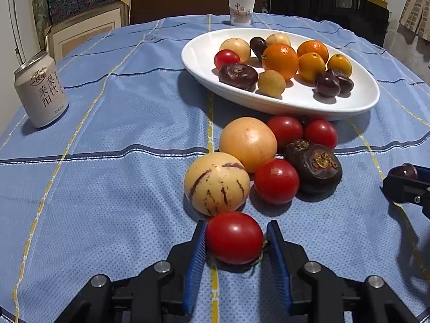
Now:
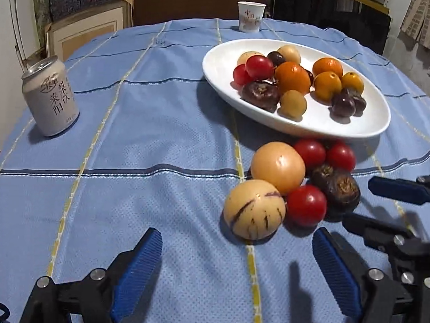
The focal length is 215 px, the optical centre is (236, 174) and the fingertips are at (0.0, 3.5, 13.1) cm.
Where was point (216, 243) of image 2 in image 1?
[177, 220]
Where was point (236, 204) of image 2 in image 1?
[192, 176]
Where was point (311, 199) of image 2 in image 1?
[278, 172]
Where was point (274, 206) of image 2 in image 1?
[233, 178]
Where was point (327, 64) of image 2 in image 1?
[311, 47]
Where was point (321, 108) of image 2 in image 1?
[305, 90]
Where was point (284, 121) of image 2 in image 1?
[258, 97]
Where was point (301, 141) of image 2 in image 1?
[275, 117]
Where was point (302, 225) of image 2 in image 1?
[269, 202]
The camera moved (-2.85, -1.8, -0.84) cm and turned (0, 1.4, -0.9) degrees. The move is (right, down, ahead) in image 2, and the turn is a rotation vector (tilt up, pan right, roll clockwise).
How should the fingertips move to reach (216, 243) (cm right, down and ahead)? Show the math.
Match in image 1: (177, 220)
Lens distortion: small
With the camera's turn undone = (177, 220) rotated by (0, -1.4, 0.9) degrees = (171, 219)
Parallax in x = 171 - 216 = -45 px
Pixels from centre = 171 - 236 = -65 px
Depth = (focal length * move right - pixels from centre * move ahead) / parallax = (215 * (-2.85) - (-65) * (-0.84)) / (-45) = (-612.75 - 54.6) / (-45) = -667.35 / (-45) = 14.8 cm
Right of the camera: about -1.4 cm
Down from the camera: about 5.0 cm
From the fingertips = (right, down, depth) - fingertips = (-1.4, 5.0, 14.8) - (0.0, 3.5, 13.1) = (-1.4, 1.5, 1.7) cm
Would the fingertips close on that exact spot? no
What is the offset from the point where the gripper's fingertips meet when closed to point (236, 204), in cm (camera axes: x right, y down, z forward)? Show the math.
Match in image 1: (192, 176)
Lens distortion: small
With the camera's turn undone = (192, 176) rotated by (0, -1.4, 0.9) degrees = (186, 175)
Parallax in x = 186 - 236 = -50 px
Pixels from centre = 186 - 236 = -50 px
Depth = (focal length * move right - pixels from centre * move ahead) / parallax = (215 * (-2.85) - (-50) * (-0.84)) / (-50) = (-612.75 - 42) / (-50) = -654.75 / (-50) = 13.1 cm
Right of the camera = (x - centre x) * depth / focal length = (236 - 236) * 13.1 / 215 = 0.0 cm
Down from the camera = (y - centre y) * depth / focal length = (204 - 174) * 13.1 / 215 = 1.8 cm
From the fingertips = (right, down, depth) - fingertips = (0.0, 1.8, 13.1) - (0.0, 3.5, 13.1) = (0.0, -1.7, 0.0) cm
Would the fingertips close on that exact spot? maybe
